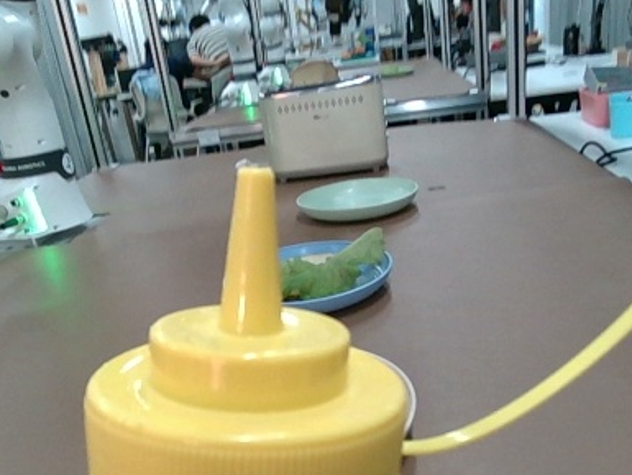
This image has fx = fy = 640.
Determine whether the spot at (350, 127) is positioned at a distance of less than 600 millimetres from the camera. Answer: no
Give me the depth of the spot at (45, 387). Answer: Depth: 23.2 inches.
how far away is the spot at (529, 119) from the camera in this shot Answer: 67.2 inches from the camera.
